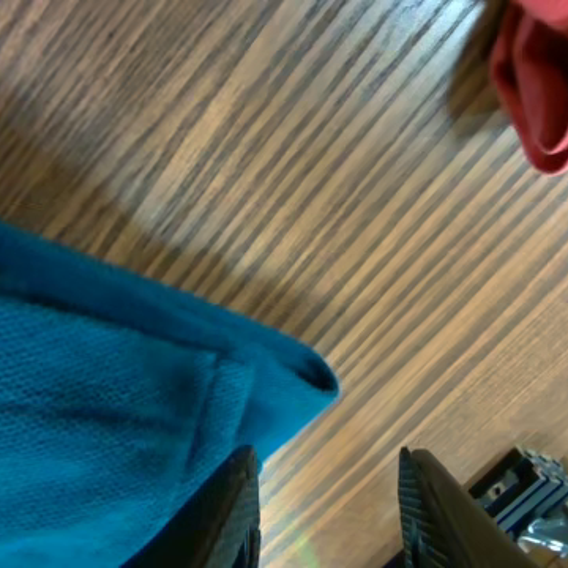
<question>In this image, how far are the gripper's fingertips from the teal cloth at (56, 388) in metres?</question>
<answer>0.060</answer>
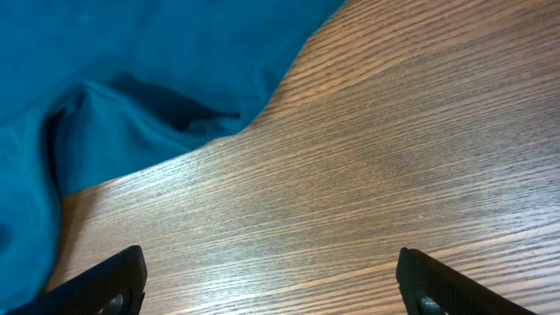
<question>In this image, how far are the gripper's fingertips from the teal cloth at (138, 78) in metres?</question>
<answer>0.170</answer>
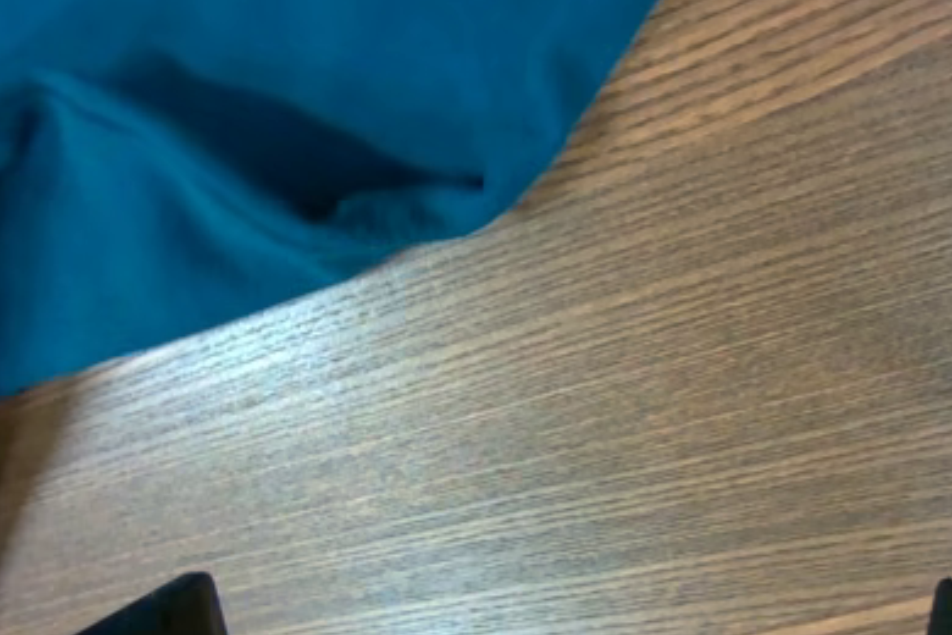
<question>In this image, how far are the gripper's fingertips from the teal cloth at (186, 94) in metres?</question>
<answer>0.171</answer>
